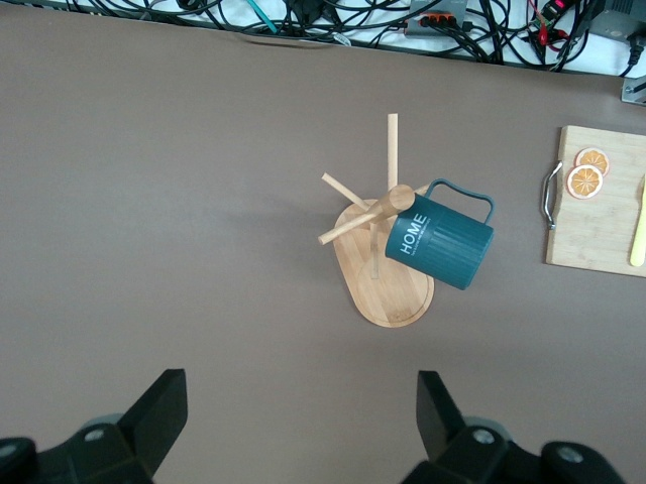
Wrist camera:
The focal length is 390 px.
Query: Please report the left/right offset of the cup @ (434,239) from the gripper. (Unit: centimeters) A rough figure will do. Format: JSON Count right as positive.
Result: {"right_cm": 12}
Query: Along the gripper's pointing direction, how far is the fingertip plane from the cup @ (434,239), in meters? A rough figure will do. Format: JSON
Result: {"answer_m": 0.25}
